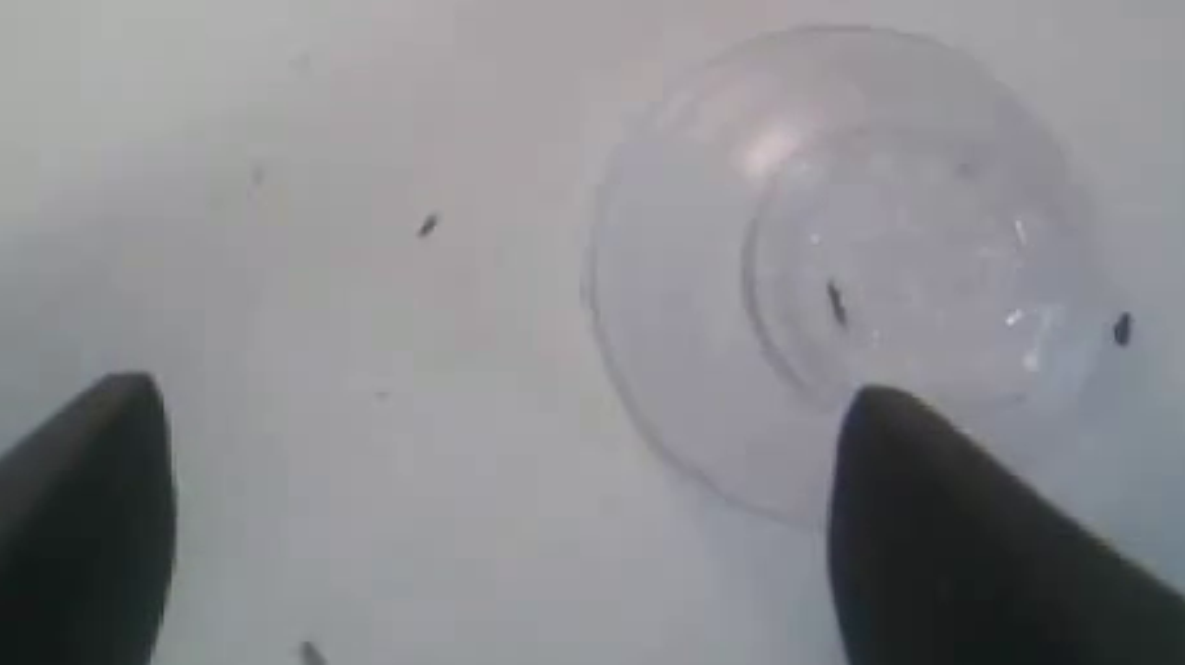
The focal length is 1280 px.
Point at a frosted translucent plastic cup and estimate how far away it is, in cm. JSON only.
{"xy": [840, 214], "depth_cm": 24.0}
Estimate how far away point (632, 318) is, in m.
0.240
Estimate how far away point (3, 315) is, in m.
0.246
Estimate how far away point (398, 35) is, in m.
0.249
